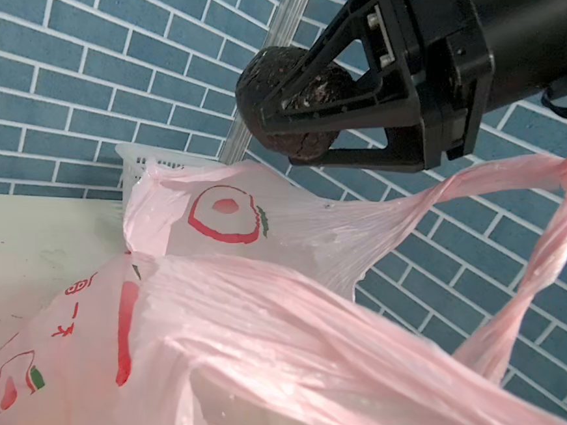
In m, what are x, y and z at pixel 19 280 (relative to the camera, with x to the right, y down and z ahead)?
(-0.286, 0.069, 0.428)

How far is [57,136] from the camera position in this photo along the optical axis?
0.61 meters

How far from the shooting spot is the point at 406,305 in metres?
0.73

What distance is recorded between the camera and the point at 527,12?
19.9 cm

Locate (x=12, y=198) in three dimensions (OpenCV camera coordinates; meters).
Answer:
(-0.374, -0.017, 0.554)

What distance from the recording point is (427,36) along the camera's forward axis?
196 mm

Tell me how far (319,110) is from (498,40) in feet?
0.24

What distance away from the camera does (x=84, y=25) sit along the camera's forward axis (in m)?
0.58

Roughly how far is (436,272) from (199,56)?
50.1 cm

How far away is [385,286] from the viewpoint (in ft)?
2.48

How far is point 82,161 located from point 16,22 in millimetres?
208

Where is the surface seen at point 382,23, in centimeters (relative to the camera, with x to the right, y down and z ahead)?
(4.0, -7.5, 20.8)

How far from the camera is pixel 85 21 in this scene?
57.8 cm

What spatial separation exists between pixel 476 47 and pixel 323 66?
6.5 centimetres

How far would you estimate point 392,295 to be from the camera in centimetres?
74.8

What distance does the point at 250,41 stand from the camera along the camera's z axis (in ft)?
2.68

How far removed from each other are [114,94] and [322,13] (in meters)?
0.39

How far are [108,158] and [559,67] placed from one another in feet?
2.08
